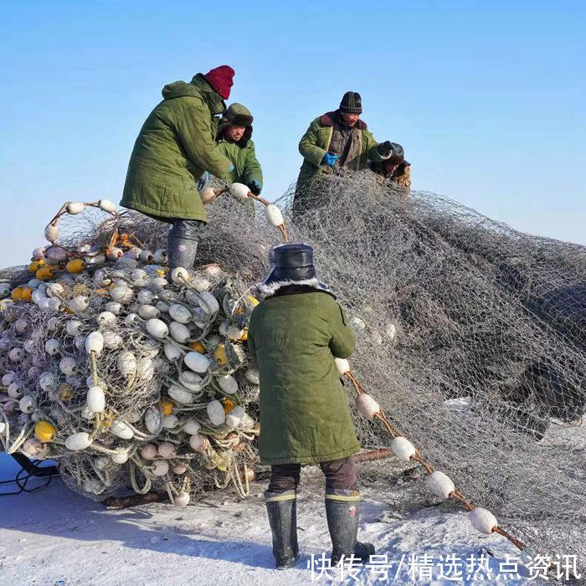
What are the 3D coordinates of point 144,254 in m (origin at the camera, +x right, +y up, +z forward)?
(-1.01, 0.26, 4.74)

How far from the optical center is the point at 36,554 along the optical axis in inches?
155

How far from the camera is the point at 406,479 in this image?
4.89 metres

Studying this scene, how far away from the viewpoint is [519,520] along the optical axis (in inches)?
147

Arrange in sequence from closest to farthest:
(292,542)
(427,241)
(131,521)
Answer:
(292,542)
(131,521)
(427,241)

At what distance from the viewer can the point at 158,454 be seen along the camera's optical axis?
162 inches

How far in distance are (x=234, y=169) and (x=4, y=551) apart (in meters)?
4.46

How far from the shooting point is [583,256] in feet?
17.7

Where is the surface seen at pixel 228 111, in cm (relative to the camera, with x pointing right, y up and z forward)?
(-62, 172, 666)

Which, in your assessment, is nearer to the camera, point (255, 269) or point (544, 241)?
point (255, 269)

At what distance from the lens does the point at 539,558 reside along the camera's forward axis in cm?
335

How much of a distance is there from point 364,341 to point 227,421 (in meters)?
0.99

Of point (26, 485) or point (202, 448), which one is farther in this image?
point (26, 485)

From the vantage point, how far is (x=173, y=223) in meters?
4.51

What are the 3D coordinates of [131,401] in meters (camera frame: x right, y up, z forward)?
(-0.88, -0.59, 3.81)

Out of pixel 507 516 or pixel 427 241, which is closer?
pixel 507 516

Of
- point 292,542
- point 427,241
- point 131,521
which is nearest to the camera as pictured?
point 292,542

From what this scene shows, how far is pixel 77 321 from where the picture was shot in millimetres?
3939

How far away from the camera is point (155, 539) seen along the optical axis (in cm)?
405

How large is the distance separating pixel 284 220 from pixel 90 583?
106 inches

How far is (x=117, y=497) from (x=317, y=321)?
213 centimetres

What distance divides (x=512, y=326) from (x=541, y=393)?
0.55 meters

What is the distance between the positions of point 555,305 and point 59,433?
3450 millimetres
